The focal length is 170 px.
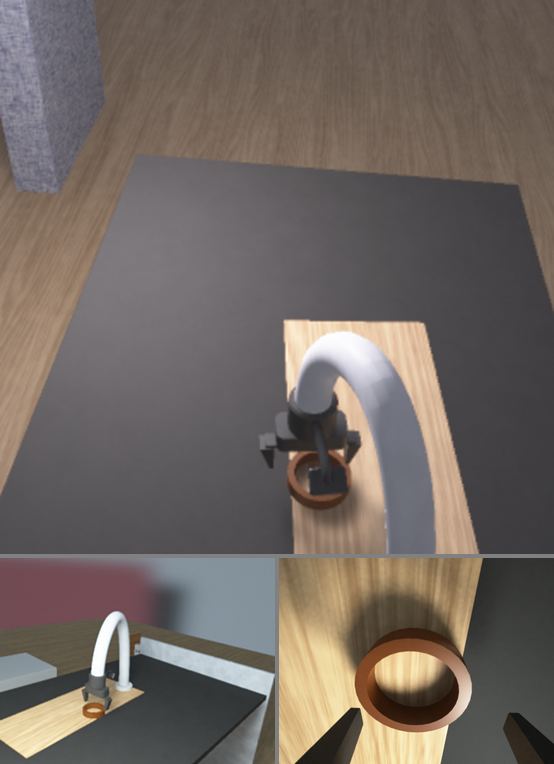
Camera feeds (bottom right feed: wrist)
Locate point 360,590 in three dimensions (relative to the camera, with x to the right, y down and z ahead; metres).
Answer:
(-0.042, -0.053, 0.128)

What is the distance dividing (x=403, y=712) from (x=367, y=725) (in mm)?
58

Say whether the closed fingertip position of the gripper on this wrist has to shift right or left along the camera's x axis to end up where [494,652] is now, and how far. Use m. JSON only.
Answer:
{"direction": "right", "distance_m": 0.055}

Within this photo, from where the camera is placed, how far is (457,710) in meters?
0.147

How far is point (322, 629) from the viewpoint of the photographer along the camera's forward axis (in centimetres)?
14.5

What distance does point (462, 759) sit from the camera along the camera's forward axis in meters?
0.221

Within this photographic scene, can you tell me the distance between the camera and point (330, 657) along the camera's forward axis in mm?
158

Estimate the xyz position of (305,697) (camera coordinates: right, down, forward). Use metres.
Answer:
(-0.119, 0.039, 0.184)

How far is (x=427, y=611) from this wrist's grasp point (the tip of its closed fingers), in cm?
8.1

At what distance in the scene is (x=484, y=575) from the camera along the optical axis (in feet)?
0.394

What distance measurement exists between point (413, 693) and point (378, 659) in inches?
2.42

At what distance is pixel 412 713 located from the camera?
172 mm

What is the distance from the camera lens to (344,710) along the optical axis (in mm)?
189

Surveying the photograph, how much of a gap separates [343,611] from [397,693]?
3.54 inches

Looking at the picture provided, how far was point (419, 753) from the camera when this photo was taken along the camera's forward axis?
8.57 inches

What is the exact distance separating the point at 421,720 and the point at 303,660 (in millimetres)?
126

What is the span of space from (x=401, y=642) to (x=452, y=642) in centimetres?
4.6

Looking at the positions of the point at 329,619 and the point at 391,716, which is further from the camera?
the point at 391,716

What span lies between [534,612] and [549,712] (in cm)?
11.1

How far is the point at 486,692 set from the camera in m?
0.169

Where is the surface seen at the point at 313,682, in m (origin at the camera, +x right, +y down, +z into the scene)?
(-0.105, 0.022, 0.173)

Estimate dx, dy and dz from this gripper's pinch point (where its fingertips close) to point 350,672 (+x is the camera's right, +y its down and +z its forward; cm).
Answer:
(-7.6, -3.1, 3.9)

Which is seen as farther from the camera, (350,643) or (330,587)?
(350,643)
